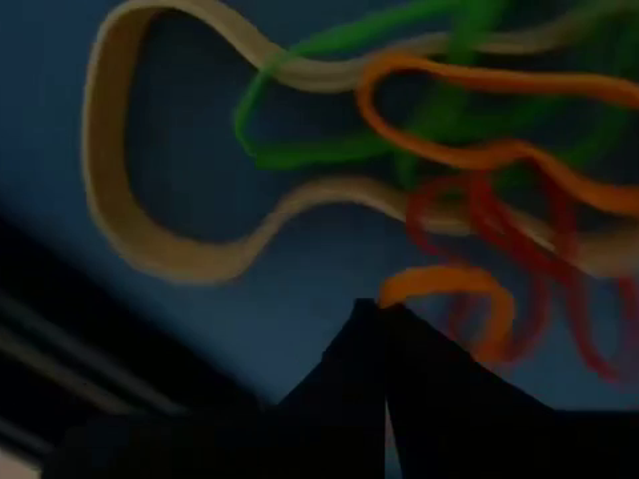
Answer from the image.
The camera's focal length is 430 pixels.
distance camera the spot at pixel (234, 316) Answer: 13.4 cm
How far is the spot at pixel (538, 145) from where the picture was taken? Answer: 9.1 cm
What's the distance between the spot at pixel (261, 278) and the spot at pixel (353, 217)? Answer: 3.3 cm
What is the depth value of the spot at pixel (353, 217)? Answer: 11.0 cm
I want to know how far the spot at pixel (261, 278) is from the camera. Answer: 12.4 cm
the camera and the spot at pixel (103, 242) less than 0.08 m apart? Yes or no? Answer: no
